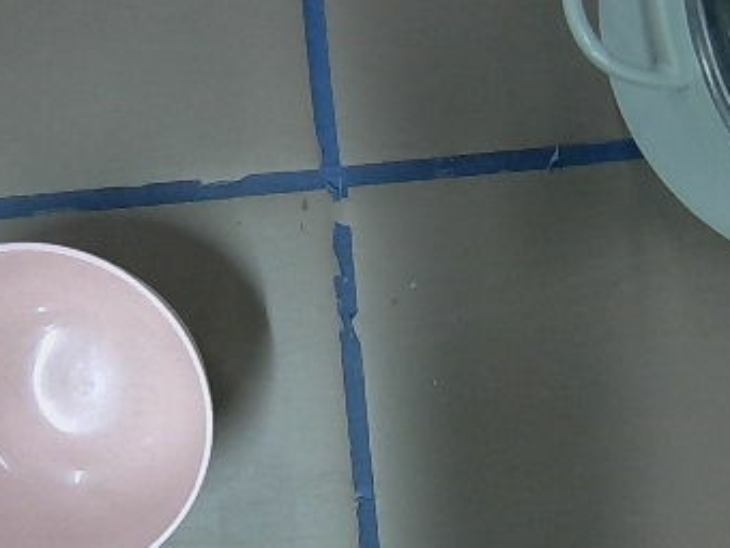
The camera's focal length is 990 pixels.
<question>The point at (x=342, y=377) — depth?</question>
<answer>18.9 in</answer>
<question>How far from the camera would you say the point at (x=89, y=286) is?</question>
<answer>18.0 in</answer>
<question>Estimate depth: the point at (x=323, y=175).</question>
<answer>18.5 in</answer>
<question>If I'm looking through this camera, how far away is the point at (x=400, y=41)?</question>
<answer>18.2 in</answer>
